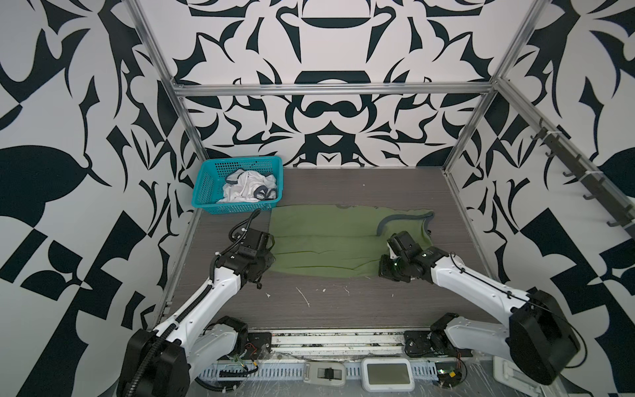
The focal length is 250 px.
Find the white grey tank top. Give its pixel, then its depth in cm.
(240, 185), 103.5 cm
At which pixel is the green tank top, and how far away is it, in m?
(318, 241), 0.962 m
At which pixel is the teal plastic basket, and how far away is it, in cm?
(230, 186), 107.7 cm
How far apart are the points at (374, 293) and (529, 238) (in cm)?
52.2
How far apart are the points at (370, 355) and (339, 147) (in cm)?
83.0
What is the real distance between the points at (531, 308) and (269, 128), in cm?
102.6
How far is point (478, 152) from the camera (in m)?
1.052
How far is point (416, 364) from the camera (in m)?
0.724
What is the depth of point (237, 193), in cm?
100.1
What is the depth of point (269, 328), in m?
0.787
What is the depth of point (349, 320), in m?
0.805
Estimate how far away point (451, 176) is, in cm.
127.2
